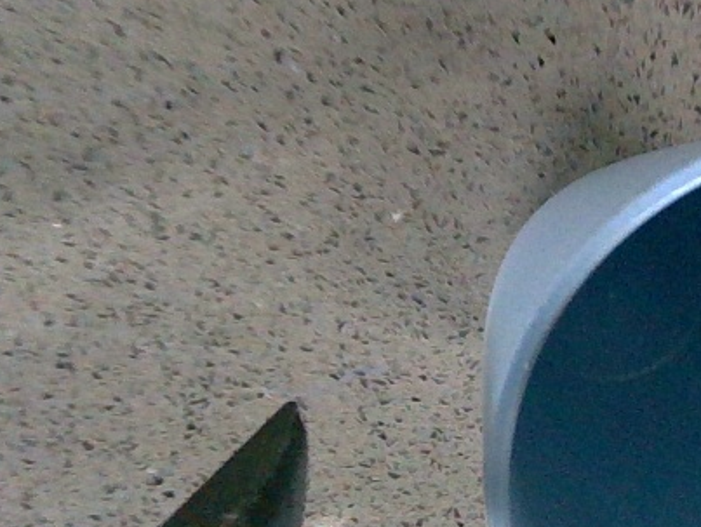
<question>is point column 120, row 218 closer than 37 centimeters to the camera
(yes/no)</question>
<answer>Yes.</answer>
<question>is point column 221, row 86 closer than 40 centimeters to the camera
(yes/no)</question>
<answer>Yes.</answer>
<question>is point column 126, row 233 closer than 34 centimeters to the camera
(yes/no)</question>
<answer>Yes.</answer>
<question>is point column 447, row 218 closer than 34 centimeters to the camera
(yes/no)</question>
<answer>Yes.</answer>
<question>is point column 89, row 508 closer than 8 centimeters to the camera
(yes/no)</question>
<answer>No.</answer>
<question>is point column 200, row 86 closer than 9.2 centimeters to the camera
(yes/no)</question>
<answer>No.</answer>
